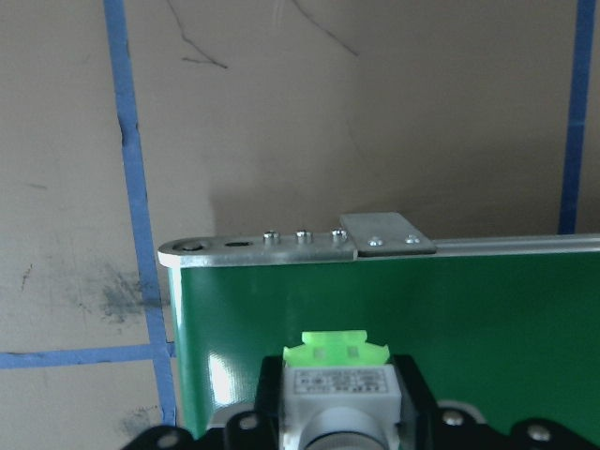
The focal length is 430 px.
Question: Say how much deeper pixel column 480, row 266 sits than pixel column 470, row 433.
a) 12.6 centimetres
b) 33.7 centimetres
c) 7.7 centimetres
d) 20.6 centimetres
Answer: c

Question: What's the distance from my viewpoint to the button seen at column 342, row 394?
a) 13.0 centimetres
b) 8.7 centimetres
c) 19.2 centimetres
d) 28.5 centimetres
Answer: a

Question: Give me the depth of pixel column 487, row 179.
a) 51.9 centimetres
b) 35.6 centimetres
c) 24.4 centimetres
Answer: c

